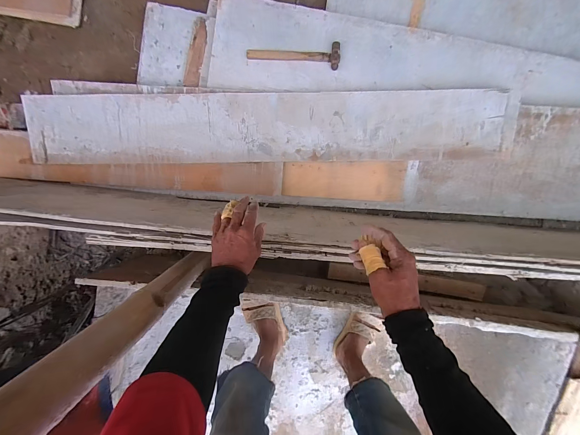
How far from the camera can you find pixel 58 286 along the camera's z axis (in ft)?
3.216

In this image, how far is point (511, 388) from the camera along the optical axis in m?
0.966

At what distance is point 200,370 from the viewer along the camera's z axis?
341 millimetres

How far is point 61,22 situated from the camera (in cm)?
90.2

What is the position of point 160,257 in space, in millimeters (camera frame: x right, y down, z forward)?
(-462, 142, 933)

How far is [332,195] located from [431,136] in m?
0.354

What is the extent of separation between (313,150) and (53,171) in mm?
881

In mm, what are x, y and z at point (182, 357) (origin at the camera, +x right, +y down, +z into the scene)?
(-141, 185, 344)

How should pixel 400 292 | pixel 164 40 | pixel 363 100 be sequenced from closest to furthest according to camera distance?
pixel 400 292
pixel 363 100
pixel 164 40

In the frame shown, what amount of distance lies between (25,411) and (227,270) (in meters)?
0.260

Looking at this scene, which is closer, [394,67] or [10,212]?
[10,212]

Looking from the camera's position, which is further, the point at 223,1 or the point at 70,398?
the point at 223,1

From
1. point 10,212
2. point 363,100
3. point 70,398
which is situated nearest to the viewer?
point 70,398

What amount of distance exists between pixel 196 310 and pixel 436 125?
835 mm

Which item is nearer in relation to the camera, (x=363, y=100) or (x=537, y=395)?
(x=363, y=100)

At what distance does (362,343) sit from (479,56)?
39.20 inches

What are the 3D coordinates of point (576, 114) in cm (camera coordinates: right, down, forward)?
(90.7, -32.6, 82.9)

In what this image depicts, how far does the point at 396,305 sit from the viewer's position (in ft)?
1.143

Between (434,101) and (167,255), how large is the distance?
100.9 centimetres

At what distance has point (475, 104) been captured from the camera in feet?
2.596

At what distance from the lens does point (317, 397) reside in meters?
0.962

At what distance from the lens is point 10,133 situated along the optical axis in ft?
2.827

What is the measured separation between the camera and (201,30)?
0.858 metres
